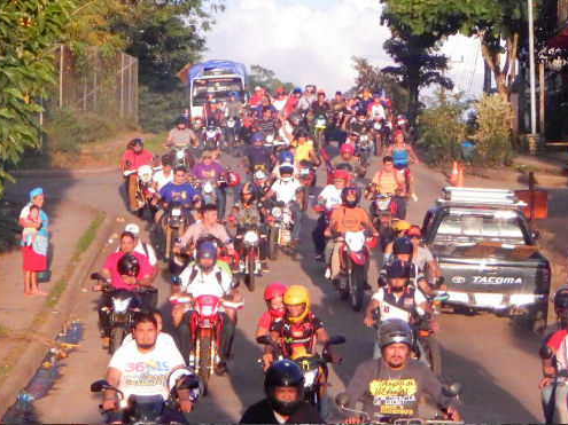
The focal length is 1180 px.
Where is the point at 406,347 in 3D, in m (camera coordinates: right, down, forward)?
(0.82, 0.91, 7.95)

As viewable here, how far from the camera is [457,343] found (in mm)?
14878

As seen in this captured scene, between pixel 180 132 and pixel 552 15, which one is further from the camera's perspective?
pixel 552 15

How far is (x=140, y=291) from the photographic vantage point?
42.1ft

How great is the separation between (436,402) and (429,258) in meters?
6.51

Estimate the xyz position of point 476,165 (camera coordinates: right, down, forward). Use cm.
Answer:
(526, -128, 3229)

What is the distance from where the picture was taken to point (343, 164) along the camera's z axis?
74.7 ft

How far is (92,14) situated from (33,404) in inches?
874

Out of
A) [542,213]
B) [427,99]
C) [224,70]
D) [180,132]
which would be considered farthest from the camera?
[224,70]

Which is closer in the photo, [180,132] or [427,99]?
[180,132]

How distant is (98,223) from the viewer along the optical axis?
23026mm

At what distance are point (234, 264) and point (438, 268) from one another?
9.90 ft

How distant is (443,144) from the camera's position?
33.7 metres

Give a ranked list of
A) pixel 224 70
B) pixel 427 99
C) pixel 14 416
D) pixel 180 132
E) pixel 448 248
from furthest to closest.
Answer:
1. pixel 224 70
2. pixel 427 99
3. pixel 180 132
4. pixel 448 248
5. pixel 14 416

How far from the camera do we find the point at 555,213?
25.4m

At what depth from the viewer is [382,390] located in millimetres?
7931

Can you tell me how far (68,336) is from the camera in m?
15.1

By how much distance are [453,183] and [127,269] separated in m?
16.8

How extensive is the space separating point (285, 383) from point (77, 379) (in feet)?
21.5

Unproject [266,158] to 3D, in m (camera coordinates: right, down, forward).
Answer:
(-0.36, -1.12, 24.48)

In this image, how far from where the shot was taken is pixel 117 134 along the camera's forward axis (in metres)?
39.8

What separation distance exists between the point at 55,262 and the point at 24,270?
263 cm

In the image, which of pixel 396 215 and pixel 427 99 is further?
pixel 427 99
